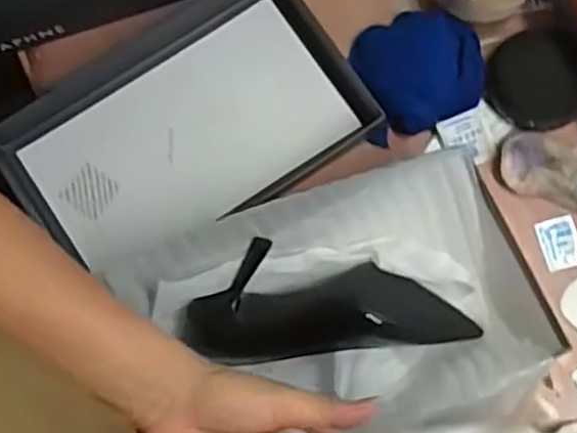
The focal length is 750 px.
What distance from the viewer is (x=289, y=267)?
23.65 inches

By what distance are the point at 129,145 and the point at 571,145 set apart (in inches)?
15.87

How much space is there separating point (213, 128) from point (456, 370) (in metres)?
0.312

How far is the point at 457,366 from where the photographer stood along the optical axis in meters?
0.578

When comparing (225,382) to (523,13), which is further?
(523,13)

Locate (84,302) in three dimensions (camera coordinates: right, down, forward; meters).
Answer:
(-0.114, 0.048, 0.421)

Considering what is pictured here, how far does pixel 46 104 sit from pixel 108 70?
0.211 ft

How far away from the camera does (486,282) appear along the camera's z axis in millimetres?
635

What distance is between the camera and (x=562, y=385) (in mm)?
640

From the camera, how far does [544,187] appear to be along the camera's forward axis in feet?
2.154

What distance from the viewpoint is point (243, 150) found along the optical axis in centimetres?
69.6

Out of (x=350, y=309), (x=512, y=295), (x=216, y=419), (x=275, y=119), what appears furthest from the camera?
(x=275, y=119)

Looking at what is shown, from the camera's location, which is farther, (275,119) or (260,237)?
(275,119)

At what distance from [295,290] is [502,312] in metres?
0.181

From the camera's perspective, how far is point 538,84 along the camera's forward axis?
947mm

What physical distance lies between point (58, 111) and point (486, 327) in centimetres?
42.6

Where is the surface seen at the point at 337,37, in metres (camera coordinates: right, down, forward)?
(0.046, -0.171, 0.711)

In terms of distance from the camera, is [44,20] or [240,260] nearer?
[240,260]

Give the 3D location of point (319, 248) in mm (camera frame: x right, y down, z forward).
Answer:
(25, 26, 605)

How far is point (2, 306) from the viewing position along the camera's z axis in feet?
1.298

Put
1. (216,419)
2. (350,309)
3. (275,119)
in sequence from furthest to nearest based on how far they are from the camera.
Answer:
(275,119) > (350,309) > (216,419)

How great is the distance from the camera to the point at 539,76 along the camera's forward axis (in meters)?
0.943

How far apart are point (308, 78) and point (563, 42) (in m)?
0.254
